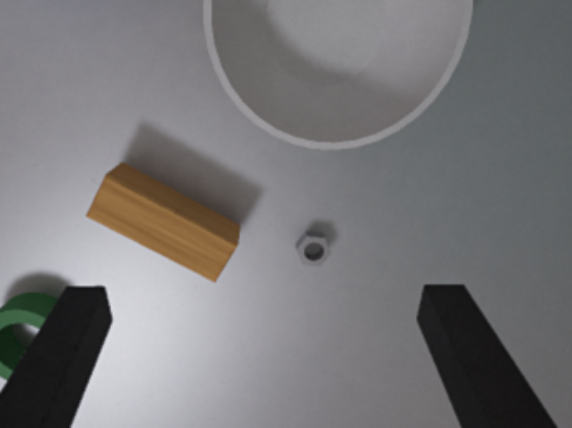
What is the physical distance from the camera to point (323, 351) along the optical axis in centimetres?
26.8

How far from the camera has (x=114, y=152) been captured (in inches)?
8.84

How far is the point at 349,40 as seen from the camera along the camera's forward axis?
0.690ft

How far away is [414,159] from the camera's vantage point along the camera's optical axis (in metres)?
0.234

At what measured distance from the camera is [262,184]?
234mm

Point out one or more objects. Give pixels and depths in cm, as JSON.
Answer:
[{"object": "block", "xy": [164, 222], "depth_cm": 20.8}, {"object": "nut", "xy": [316, 256], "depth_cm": 24.4}, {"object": "bowl", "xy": [338, 2], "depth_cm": 20.5}]

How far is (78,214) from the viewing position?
0.766ft

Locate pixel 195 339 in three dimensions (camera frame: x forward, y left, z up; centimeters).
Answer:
(26.1, 5.2, -7.2)

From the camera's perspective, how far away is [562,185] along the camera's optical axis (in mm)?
243

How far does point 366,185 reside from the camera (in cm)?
23.7
